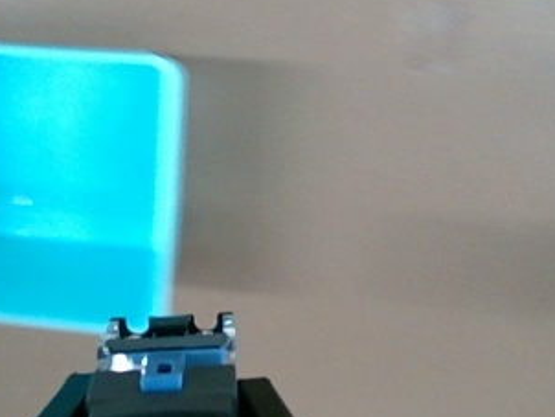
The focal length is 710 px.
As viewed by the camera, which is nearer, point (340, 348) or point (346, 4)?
point (346, 4)

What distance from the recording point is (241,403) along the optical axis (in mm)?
156

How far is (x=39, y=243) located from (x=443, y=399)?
0.208 meters

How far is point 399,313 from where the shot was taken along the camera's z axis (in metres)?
0.347

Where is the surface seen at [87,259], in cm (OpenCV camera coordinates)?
(-8.7, 2.3, 32.4)

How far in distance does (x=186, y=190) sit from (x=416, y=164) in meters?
0.105

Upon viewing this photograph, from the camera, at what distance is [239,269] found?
13.47 inches

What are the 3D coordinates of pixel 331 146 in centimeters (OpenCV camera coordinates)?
(2.4, -2.9, 32.4)

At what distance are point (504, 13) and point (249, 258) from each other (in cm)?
15.7

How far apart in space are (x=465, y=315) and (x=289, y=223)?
0.093m

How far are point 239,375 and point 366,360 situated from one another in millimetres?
62

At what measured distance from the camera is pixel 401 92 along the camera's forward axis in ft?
1.036

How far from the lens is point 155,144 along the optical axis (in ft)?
1.065

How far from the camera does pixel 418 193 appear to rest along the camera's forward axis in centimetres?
33.0

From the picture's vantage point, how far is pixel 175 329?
162mm

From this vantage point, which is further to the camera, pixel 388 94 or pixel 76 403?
pixel 388 94

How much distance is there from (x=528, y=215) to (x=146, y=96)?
0.593 ft

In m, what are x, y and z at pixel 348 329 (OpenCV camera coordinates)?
(0.033, 0.057, 0.350)

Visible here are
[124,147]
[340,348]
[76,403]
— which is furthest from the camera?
[340,348]

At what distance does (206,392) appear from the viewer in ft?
0.457

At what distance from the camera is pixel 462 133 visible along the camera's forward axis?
0.321 m

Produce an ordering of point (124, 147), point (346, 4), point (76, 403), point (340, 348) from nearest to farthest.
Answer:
1. point (76, 403)
2. point (346, 4)
3. point (124, 147)
4. point (340, 348)

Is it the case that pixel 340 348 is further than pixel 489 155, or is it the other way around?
pixel 340 348
